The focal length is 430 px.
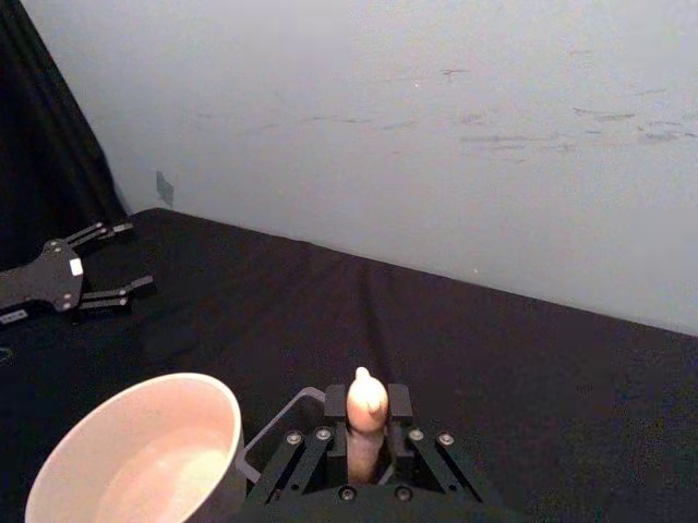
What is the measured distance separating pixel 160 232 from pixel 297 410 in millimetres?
632

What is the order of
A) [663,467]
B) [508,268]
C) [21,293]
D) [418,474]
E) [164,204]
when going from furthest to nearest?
[164,204], [508,268], [21,293], [663,467], [418,474]

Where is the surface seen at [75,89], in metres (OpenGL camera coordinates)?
(-0.524, 0.333, -0.822)

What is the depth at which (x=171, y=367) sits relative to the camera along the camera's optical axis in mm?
447

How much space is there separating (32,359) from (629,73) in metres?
0.66

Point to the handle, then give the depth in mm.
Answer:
[364,409], 147 mm

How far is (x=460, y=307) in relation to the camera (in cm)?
43.3

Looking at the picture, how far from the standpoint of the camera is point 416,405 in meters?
0.35

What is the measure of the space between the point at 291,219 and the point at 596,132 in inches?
15.69

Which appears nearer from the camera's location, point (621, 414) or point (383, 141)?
point (621, 414)

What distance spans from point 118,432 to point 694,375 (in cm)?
43.1

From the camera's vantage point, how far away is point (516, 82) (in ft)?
1.12

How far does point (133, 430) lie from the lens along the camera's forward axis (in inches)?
12.56

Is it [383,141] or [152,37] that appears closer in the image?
[383,141]

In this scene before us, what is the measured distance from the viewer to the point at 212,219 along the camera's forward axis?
29.77 inches

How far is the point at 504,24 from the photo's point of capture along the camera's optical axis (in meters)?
0.33

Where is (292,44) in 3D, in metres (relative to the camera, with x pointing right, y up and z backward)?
(-0.058, 0.233, -0.456)

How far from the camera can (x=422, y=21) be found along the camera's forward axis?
361 millimetres
